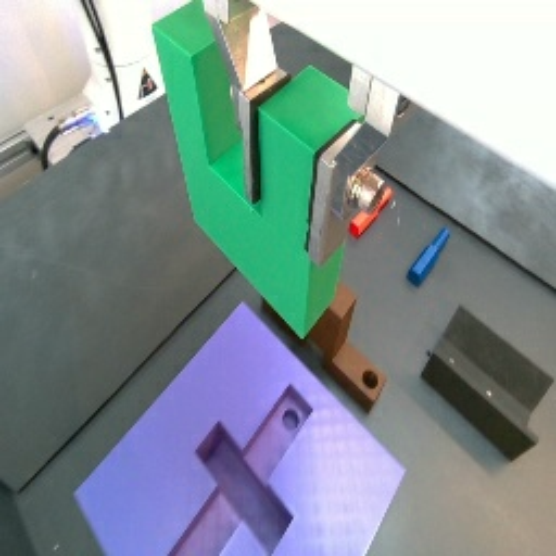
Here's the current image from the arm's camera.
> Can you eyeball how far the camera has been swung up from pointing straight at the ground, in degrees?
38°
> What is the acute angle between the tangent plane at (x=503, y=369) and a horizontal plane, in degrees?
51°
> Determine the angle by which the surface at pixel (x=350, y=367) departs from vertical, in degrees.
88°
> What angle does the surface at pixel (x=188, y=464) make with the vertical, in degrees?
90°
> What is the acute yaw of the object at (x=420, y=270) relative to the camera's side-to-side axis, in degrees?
44°
